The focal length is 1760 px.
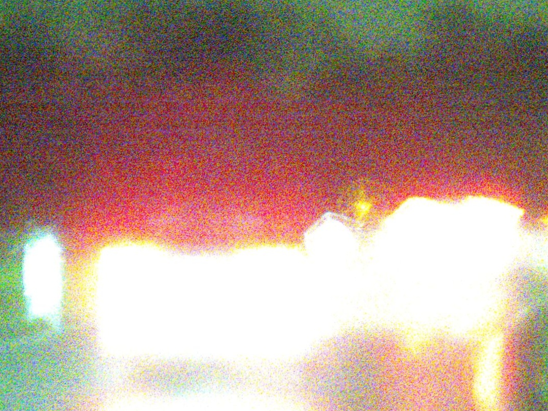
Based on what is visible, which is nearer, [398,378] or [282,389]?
[282,389]

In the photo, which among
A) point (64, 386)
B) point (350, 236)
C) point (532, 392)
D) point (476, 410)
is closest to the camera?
point (476, 410)

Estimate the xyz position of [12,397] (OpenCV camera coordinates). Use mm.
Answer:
(-2056, 1505, 13831)

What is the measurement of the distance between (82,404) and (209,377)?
108 centimetres

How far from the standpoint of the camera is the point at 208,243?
14.2 metres

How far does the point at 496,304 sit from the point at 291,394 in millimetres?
19459

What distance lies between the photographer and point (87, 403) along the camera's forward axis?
13.7 meters

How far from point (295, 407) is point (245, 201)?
1.74 meters

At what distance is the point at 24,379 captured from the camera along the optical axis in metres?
15.3

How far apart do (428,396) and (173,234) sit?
2470 mm

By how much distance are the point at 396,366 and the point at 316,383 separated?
2.19m

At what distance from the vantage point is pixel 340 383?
15.1 metres

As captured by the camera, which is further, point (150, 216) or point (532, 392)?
point (532, 392)

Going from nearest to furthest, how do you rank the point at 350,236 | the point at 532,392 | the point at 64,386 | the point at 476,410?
the point at 476,410, the point at 64,386, the point at 532,392, the point at 350,236

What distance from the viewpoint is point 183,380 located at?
14.1 m

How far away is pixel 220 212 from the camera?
1430 cm

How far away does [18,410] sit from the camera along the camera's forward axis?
13.0m

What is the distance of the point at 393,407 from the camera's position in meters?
13.6

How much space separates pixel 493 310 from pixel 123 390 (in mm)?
19914

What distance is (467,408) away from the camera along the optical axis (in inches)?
531

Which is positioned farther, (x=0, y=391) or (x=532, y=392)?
(x=532, y=392)

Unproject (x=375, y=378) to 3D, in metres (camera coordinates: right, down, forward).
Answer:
(0.92, 1.55, 16.00)

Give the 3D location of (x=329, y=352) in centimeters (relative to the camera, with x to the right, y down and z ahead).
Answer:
(44, 117, 1415)
